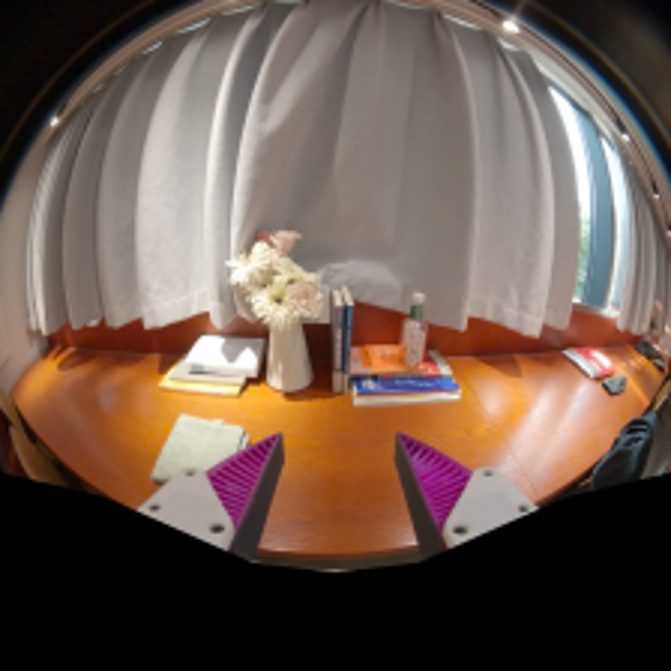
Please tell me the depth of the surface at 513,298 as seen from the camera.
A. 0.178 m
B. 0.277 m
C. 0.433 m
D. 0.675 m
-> D.
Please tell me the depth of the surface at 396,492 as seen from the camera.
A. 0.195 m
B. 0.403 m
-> B.
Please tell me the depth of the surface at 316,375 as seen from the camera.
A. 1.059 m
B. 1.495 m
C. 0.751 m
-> C.
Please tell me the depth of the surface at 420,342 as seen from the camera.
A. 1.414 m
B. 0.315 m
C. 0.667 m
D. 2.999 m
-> C.
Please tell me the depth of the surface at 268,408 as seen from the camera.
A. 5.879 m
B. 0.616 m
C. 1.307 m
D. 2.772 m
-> B.
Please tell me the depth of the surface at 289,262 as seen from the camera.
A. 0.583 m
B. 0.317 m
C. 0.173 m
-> A.
